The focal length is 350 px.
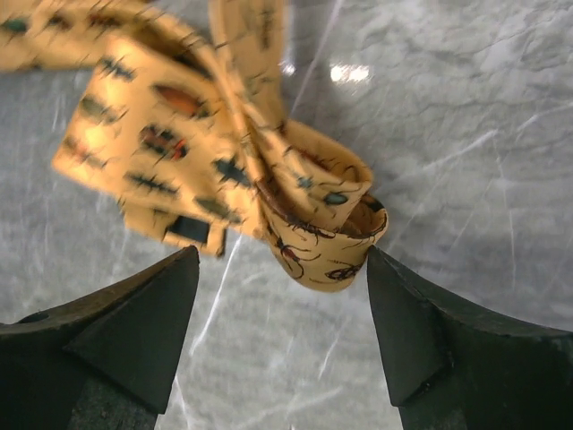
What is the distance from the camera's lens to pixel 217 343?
0.757 ft

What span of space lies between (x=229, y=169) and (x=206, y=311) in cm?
10.3

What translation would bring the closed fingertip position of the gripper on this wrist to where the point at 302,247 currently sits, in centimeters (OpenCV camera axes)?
(0.9, -0.5, -1.1)

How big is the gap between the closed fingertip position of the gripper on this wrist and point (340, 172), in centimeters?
4.3

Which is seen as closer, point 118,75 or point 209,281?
point 118,75

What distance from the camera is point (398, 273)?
4.39 inches

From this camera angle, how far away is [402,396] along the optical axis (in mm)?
98

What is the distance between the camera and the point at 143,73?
6.03 inches

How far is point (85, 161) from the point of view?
6.46 inches

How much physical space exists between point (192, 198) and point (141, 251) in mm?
85

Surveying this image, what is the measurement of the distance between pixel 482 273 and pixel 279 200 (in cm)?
9.7

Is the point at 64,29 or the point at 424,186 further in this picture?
the point at 64,29

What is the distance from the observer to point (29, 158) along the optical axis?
0.260m

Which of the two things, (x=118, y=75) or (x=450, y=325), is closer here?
(x=450, y=325)

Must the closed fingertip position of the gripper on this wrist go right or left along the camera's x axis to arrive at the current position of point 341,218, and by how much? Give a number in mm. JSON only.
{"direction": "right", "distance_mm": 25}

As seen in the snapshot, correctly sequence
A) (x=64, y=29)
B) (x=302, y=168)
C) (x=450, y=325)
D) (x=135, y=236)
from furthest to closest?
(x=135, y=236) → (x=64, y=29) → (x=302, y=168) → (x=450, y=325)

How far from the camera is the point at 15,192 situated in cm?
27.6

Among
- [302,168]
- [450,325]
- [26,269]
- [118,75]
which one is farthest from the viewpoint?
[26,269]

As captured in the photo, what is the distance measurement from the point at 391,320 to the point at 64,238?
0.259m

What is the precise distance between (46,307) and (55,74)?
0.193 meters

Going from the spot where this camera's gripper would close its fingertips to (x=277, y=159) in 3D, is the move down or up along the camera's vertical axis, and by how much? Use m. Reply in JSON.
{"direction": "up", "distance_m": 0.039}

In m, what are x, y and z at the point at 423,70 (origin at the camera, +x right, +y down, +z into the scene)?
(0.055, -0.060, 0.147)

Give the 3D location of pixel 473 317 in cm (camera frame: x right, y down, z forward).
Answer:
(4.0, 2.3, 7.8)

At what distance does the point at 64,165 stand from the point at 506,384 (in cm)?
19.0

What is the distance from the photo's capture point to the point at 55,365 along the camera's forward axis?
0.201 ft

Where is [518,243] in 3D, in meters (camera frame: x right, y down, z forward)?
(0.096, 0.013, 0.149)

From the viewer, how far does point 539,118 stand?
0.135m
